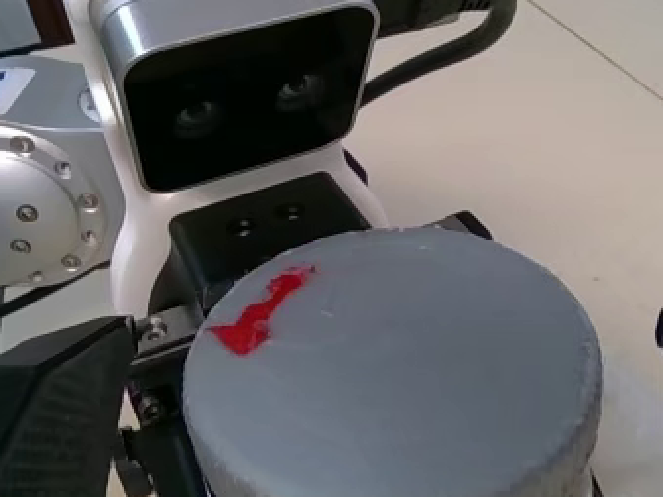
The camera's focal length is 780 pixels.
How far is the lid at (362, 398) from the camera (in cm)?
8.7
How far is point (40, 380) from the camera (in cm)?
7.5
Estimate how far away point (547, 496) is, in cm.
8.1
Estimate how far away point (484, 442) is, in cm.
7.9
